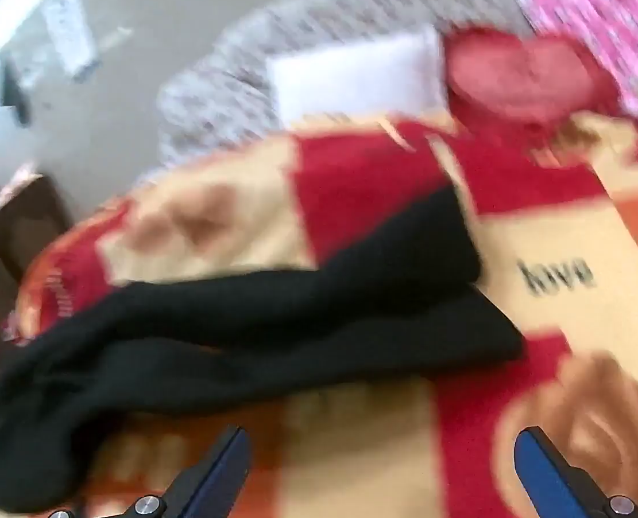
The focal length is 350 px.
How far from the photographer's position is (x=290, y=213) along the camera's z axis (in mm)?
296

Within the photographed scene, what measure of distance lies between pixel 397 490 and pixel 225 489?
0.088 m

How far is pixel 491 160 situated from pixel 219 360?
0.820ft

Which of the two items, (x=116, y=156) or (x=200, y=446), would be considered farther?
(x=116, y=156)

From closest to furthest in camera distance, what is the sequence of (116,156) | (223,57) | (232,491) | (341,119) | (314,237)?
(232,491), (314,237), (341,119), (223,57), (116,156)

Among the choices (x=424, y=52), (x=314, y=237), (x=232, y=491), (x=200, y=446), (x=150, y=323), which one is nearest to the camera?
(x=232, y=491)

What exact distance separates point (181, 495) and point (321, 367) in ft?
0.366

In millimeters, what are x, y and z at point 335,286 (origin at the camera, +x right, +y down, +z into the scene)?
(10, 16, 204)

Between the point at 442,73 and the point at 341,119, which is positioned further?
the point at 442,73

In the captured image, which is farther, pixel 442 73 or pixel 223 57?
pixel 223 57

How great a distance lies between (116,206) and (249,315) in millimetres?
402

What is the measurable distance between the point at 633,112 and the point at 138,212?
93.9 centimetres

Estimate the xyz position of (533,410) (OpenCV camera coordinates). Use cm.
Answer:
(10.5, 7.1, 13.9)

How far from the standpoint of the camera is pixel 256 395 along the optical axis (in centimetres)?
17.0

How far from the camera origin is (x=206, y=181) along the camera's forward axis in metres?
0.444

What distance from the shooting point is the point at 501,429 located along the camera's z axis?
0.138 meters

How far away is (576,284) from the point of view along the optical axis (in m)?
0.191

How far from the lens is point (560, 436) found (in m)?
0.123

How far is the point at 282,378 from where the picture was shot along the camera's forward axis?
174mm

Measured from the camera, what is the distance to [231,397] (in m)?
0.172

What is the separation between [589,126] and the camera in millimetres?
485

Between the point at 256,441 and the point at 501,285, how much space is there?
18.1cm

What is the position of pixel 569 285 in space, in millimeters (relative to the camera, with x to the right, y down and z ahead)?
(165, 10, 194)
